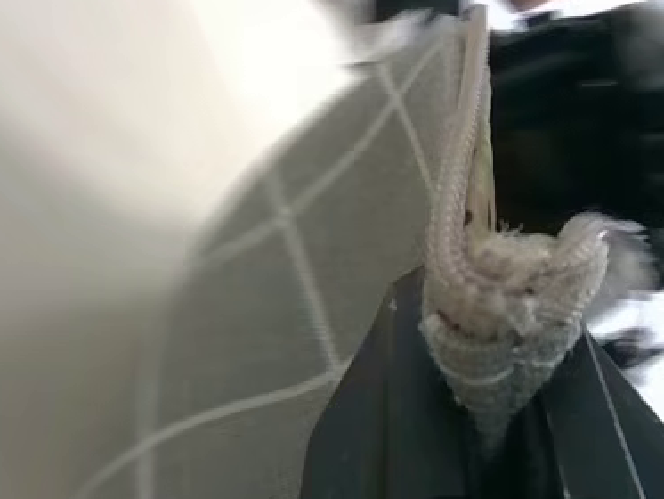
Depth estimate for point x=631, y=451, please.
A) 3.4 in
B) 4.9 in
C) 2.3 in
C)
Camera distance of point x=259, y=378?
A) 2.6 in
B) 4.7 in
B)
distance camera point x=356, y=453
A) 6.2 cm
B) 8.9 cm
A)
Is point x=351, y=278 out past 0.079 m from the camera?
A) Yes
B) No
A)
